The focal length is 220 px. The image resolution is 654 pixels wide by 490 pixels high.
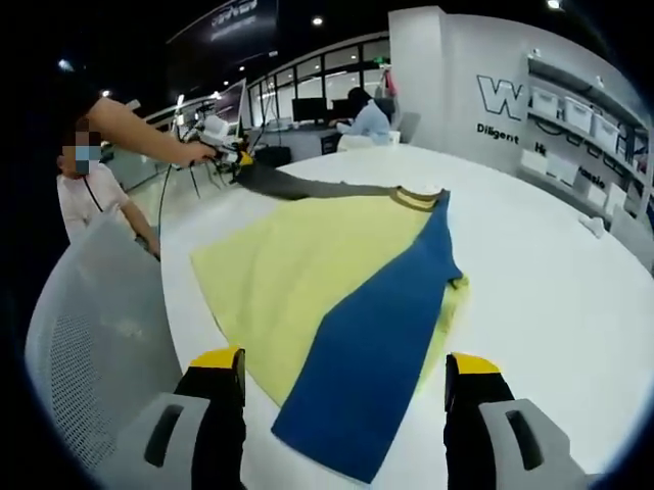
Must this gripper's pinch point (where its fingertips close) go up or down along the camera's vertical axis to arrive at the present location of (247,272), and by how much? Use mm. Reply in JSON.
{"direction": "up", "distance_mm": 34}

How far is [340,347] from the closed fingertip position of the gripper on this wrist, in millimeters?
63

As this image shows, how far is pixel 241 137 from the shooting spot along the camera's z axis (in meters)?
0.654

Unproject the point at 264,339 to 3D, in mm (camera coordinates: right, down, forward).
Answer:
(-74, 82, 193)

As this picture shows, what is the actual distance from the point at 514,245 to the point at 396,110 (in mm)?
2586

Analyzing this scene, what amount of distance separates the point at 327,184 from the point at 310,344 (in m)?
0.417

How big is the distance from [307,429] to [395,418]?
0.224 ft

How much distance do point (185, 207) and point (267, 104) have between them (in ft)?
21.175

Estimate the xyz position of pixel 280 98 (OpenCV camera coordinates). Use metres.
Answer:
(-1.577, -4.254, 4.544)

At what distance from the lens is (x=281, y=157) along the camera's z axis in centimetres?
246.5

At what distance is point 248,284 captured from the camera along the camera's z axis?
25.3cm

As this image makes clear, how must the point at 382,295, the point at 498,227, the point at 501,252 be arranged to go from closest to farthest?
the point at 382,295 → the point at 501,252 → the point at 498,227

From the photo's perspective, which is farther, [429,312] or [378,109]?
[378,109]

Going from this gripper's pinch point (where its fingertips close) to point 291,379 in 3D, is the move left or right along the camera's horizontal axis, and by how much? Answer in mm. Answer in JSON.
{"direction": "left", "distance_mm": 52}

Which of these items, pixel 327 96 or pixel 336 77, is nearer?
pixel 336 77

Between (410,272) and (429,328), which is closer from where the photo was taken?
(429,328)

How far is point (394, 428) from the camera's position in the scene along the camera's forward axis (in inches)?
4.79

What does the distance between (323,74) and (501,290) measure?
499.0 cm

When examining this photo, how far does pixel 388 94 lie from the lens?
202.4 cm

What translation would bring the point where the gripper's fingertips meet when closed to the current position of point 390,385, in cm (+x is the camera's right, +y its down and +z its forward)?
(3.1, 5.0, 2.2)

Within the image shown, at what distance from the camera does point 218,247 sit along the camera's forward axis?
325 mm

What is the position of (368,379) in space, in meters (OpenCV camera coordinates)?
(0.024, 0.101, 0.156)

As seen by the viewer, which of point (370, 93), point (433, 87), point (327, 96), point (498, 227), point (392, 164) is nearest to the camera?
point (498, 227)

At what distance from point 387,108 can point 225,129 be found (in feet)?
7.639

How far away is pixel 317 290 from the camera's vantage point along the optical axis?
0.243 meters

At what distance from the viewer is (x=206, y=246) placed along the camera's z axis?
33.0 cm

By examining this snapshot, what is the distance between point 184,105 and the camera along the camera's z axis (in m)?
3.881
